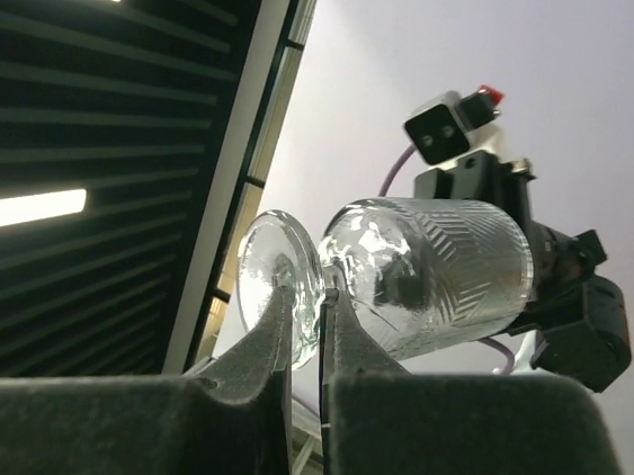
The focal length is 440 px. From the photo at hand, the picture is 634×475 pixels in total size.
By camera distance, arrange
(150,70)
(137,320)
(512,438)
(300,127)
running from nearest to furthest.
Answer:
(512,438)
(300,127)
(150,70)
(137,320)

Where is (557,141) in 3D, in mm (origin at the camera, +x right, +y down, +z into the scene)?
(388, -155, 688)

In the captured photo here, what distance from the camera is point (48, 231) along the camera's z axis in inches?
81.01

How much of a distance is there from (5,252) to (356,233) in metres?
2.179

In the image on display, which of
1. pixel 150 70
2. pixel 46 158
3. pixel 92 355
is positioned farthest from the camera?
pixel 92 355

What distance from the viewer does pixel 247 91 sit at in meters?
2.874

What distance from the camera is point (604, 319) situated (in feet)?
1.059

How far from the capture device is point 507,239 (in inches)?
7.61

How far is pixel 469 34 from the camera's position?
69.8 centimetres

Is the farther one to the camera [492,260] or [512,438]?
[492,260]

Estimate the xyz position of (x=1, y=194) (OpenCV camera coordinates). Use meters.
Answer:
(-1.259, -0.173, 1.803)

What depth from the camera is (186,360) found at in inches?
135.40

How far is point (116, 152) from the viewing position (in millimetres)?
2227

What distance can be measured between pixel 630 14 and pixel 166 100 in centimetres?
229.3

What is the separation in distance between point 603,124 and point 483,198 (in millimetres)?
548

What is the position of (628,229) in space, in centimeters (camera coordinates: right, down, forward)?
(50.2, -1.4, 68.1)

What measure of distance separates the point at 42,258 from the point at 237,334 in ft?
5.028

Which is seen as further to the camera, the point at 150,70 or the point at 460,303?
the point at 150,70

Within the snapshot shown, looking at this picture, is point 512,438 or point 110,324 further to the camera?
point 110,324

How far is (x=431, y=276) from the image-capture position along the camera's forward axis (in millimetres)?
165

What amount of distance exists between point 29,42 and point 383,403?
7.286 ft

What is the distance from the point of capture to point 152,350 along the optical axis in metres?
3.227

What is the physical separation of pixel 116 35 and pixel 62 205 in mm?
831
